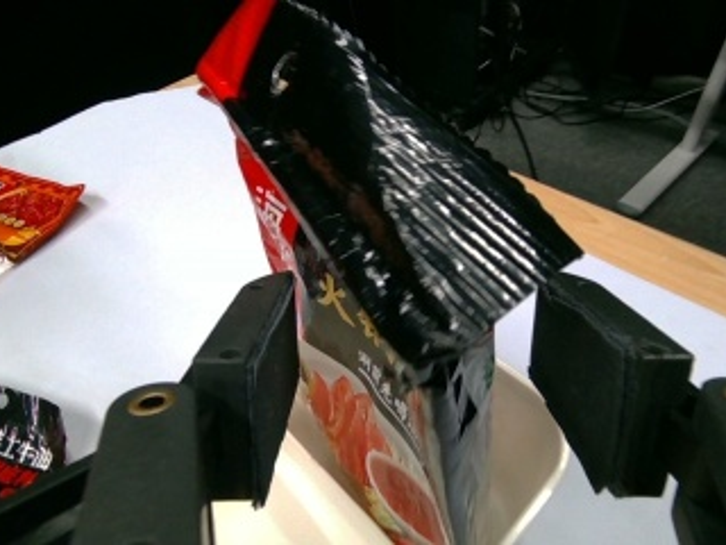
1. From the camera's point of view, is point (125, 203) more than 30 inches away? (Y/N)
N
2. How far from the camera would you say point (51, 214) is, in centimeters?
about 42.2 centimeters
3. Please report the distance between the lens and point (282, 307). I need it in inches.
about 3.4 inches
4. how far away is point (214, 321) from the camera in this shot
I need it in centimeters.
about 33.5 centimeters
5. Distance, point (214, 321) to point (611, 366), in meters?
about 0.298 meters
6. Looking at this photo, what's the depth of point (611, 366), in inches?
about 2.8 inches
